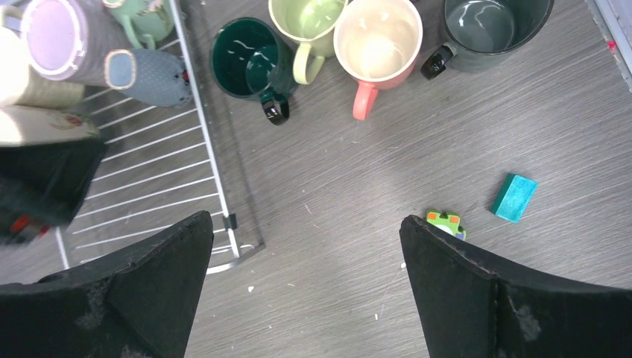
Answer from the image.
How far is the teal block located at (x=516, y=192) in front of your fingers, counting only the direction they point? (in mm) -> 134 millimeters
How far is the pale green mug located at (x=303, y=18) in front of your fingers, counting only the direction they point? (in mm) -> 345 millimeters
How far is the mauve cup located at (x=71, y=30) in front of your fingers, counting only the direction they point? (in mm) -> 289 millimeters
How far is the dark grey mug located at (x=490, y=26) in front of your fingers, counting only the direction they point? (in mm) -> 281 millimeters
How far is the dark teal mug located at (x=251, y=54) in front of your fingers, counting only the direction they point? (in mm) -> 316 millimeters
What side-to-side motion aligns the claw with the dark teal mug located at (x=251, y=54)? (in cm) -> 7 centimeters to the left
